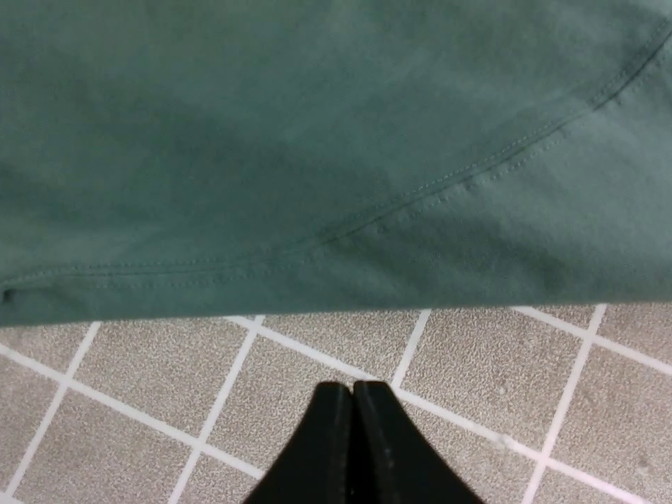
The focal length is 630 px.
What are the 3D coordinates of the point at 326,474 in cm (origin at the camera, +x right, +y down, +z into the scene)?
(-0.1, 2.9, 8.2)

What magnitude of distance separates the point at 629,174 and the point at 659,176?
0.034ft

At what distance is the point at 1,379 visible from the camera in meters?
0.207

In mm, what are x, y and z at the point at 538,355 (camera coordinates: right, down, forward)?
(63, 32, 198)

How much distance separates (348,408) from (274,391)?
4.08 inches

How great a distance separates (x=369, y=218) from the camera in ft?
0.667

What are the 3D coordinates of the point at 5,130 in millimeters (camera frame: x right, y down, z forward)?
(-117, -43, 225)

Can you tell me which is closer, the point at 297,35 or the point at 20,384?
the point at 20,384

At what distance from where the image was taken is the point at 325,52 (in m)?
0.234

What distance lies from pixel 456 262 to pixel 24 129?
15.7 cm

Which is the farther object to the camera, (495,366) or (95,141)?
(95,141)

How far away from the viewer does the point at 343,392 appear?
108mm

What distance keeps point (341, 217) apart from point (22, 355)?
0.376 feet

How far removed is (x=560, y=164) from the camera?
0.212 metres

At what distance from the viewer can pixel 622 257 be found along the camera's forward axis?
19.8 cm

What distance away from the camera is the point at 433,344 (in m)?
0.201

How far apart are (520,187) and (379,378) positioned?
0.077 m

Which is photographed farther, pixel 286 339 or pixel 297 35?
pixel 297 35

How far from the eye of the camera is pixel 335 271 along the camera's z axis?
0.663ft

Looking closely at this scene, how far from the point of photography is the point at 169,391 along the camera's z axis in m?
0.203

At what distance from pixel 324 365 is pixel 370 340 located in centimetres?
1.7
